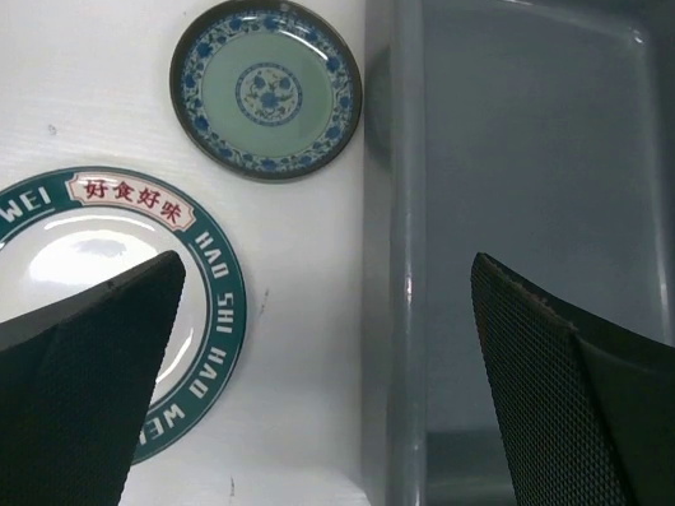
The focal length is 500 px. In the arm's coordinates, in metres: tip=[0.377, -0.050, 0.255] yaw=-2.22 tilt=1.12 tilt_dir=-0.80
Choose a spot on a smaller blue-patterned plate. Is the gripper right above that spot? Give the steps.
Smaller blue-patterned plate: at (265, 79)
Spot straight below the gripper: (241, 292)
Error right in the image ≈ 0.010 m
Error up in the image ≈ 0.169 m
Image right, in the arm's axes = (cos(yaw), sin(yaw)) = (cos(-2.22), sin(-2.22)) = (-0.605, -0.797)
Image up, in the arm's axes = (-sin(yaw), cos(yaw)) = (0.797, -0.605)
Move = error right * image right + error up * image up = 0.010 * (-0.605, -0.797) + 0.169 * (0.797, -0.605) = (0.129, -0.110) m
Target = tip + move = (0.377, -0.050) + (0.129, -0.110) = (0.506, -0.160) m
Distance to move = sqrt(0.129^2 + (-0.110)^2) = 0.170 m
Lined up (within 0.02 m)? 0.170 >= 0.02, so no
